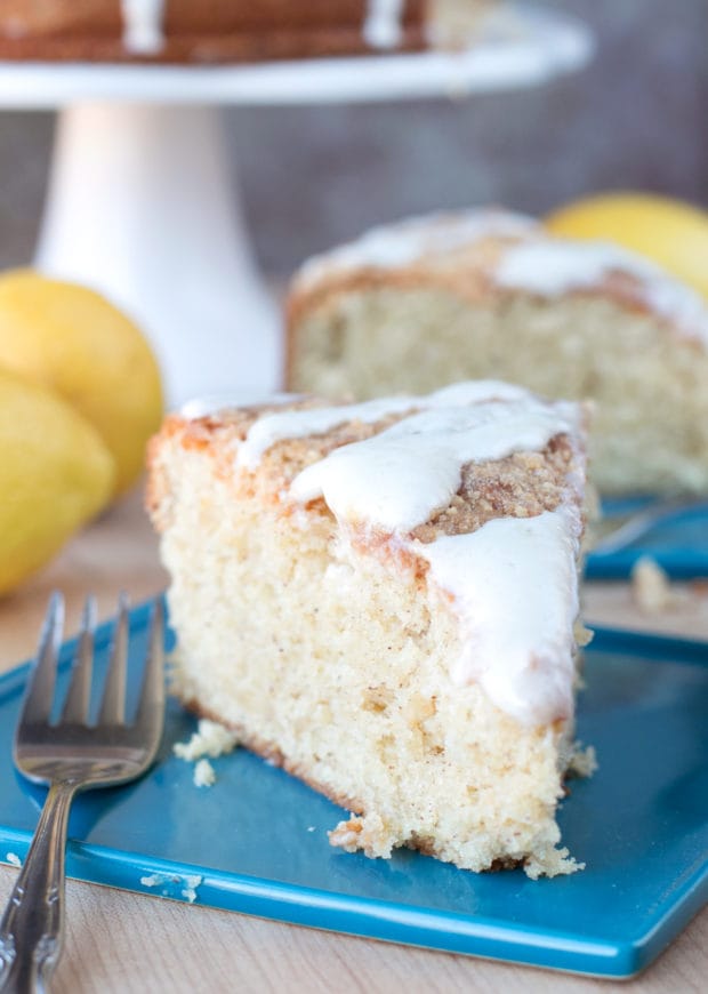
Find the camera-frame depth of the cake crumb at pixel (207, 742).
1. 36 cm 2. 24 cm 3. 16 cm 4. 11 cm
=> 1
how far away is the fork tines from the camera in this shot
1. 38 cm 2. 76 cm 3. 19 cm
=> 1
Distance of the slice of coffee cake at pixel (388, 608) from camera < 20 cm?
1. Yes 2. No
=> 2
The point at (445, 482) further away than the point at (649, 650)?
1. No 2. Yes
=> 1
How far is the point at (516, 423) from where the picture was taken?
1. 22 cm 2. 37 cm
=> 2
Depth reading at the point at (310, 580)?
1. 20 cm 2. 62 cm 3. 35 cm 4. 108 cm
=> 3
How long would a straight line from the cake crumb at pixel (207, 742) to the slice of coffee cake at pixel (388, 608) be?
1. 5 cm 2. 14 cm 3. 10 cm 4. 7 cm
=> 1
